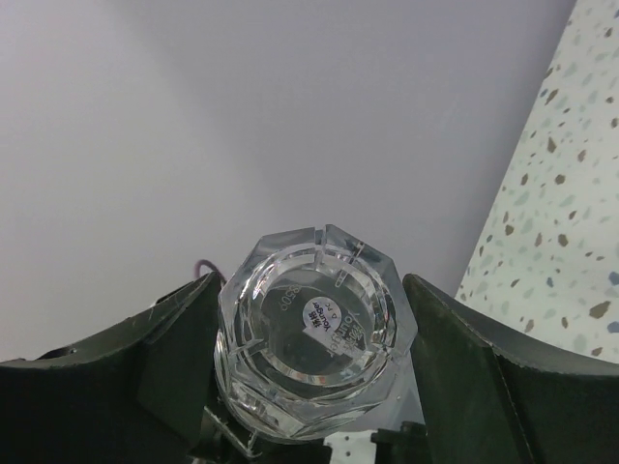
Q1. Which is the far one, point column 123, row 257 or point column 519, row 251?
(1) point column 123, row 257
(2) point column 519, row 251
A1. 1

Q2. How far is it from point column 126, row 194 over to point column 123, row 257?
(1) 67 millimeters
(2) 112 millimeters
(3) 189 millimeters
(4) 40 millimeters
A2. 2

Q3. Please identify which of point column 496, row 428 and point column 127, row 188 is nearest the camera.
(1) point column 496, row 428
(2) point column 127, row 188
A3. 1

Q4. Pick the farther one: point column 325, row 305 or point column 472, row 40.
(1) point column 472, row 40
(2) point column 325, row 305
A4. 1

